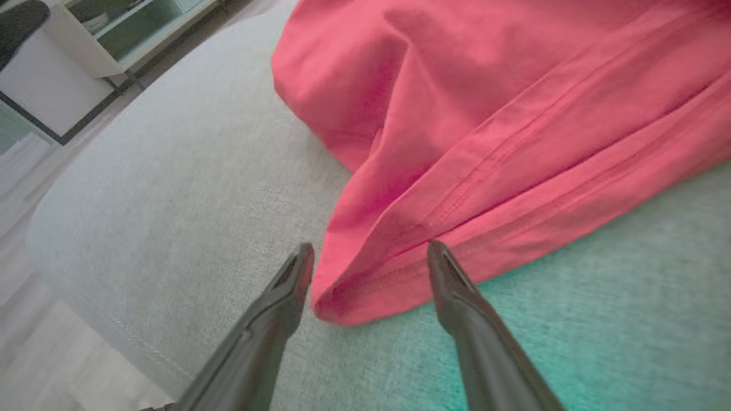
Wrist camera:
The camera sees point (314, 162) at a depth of 0.174 m.
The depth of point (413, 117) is 0.115 m.
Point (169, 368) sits 0.145 m from the camera.
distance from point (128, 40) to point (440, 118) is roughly 2.240 m
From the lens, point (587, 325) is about 0.094 m away.
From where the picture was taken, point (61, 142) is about 1.531 m away.
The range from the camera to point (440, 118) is 0.120 m.
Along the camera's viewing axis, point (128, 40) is 1.539 m out.
